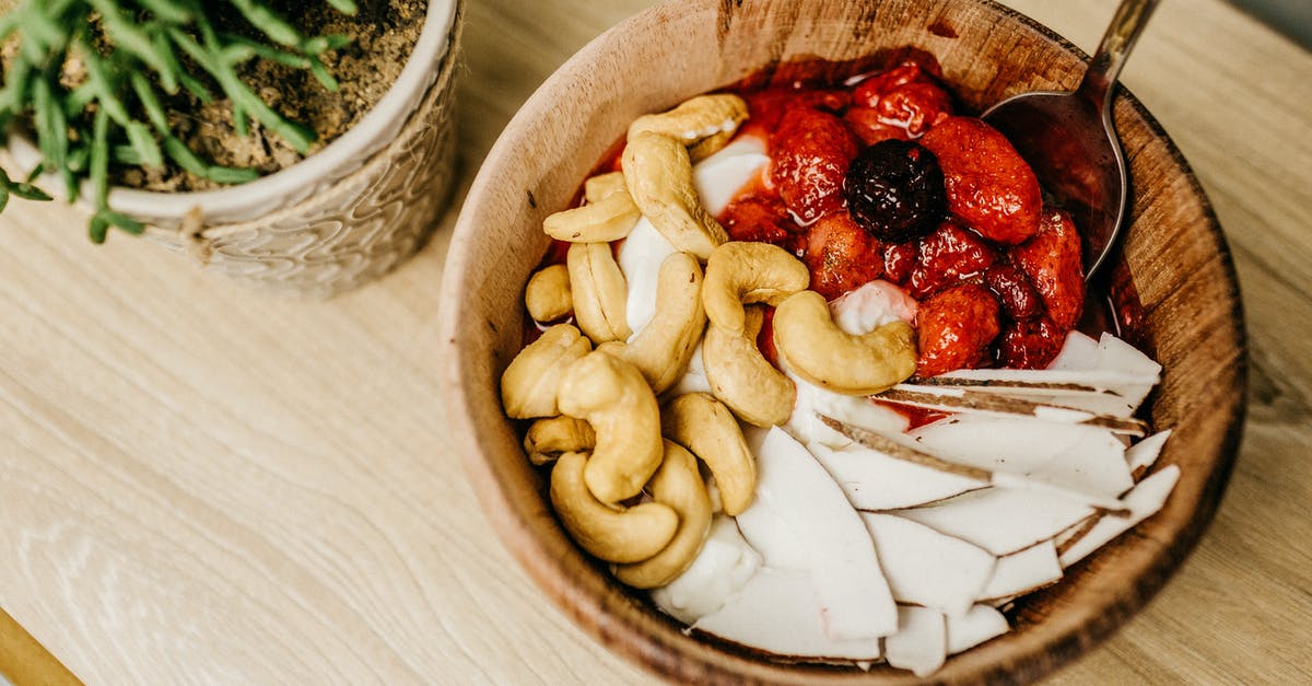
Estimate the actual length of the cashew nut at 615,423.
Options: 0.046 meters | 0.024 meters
0.024 meters
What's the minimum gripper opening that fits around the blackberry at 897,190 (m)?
0.018 meters.
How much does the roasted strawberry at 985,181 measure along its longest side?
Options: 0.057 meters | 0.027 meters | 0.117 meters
0.027 meters
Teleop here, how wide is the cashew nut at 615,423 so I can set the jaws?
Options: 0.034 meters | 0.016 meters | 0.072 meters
0.016 meters
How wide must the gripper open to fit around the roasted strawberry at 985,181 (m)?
0.017 meters.
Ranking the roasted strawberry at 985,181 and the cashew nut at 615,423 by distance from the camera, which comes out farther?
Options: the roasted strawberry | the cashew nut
the roasted strawberry
